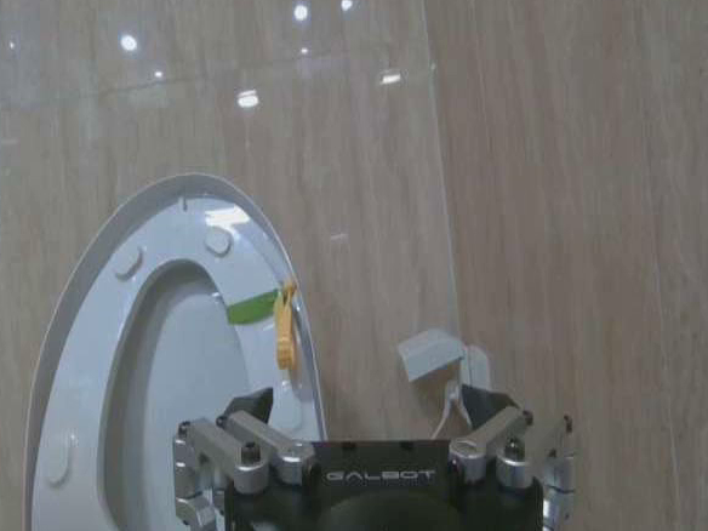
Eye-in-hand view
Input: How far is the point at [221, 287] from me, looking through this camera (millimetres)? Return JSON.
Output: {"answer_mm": 540}
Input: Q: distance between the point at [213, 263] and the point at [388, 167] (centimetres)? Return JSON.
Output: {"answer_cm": 44.8}
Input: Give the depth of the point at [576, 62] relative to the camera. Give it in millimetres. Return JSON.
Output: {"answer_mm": 466}
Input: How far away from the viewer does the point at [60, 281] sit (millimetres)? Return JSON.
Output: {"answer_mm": 817}
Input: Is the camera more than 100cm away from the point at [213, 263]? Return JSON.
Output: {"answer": false}
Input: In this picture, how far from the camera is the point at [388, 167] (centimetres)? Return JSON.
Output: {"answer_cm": 87.1}
